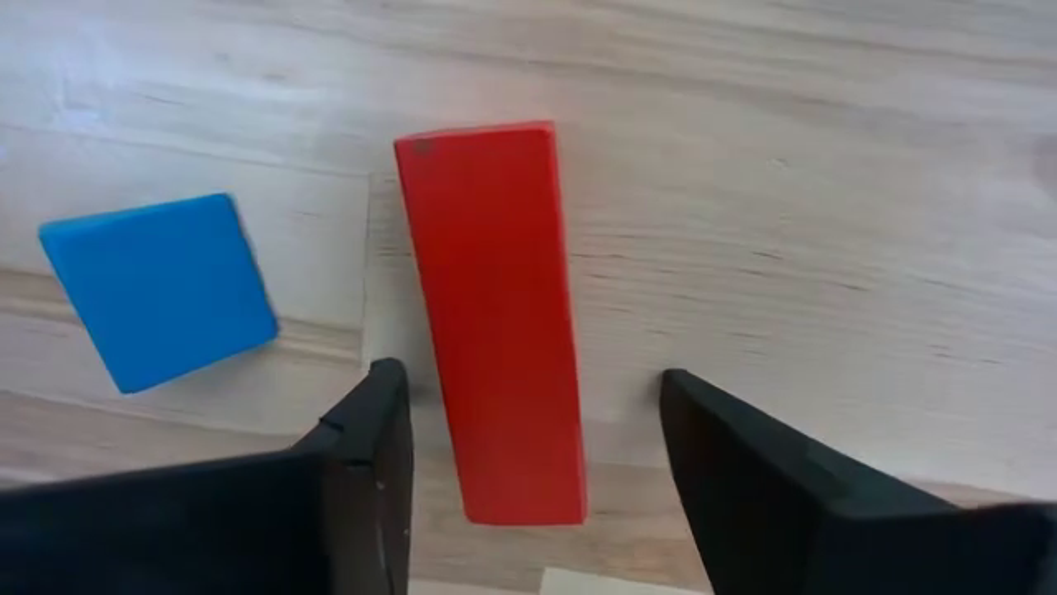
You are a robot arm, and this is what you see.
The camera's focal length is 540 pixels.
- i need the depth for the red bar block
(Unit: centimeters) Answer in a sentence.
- The red bar block sits about 8.8 centimeters away.
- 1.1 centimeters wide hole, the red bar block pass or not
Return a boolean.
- false
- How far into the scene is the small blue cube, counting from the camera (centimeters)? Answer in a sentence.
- It's roughly 9.3 centimeters from the lens.
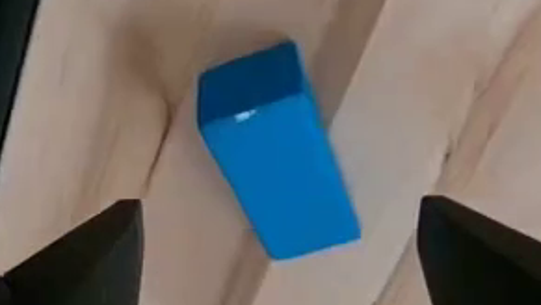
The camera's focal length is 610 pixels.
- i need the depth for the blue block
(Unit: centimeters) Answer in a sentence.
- The blue block sits about 16.4 centimeters away.
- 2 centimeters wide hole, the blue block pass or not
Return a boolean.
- false
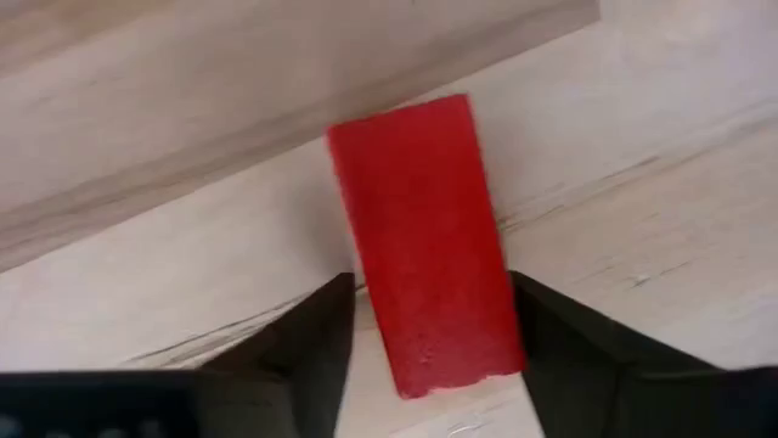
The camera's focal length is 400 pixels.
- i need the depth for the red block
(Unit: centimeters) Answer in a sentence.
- The red block sits about 8.1 centimeters away.
